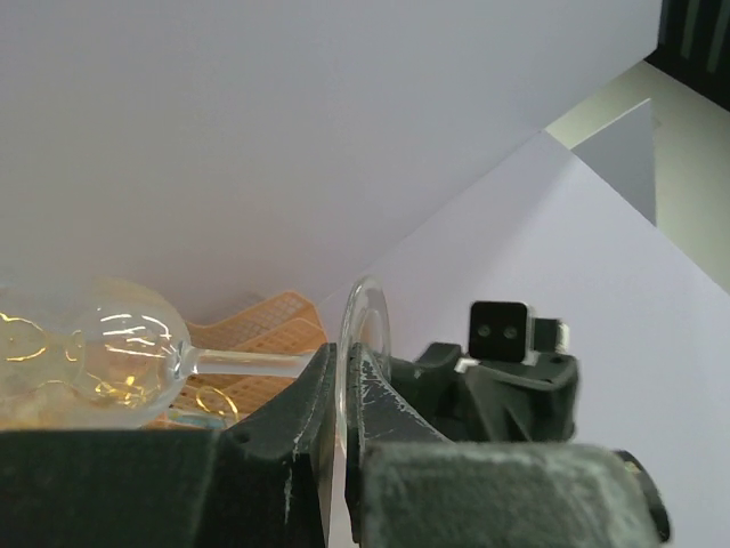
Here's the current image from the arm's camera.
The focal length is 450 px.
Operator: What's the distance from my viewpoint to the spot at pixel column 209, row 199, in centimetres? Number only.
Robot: 75.5
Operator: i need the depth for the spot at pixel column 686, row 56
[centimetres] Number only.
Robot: 204.4
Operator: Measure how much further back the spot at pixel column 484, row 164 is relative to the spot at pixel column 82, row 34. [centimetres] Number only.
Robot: 48.1
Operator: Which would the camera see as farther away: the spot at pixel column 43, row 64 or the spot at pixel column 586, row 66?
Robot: spot at pixel column 586, row 66
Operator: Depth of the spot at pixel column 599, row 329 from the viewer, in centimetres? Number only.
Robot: 80.6
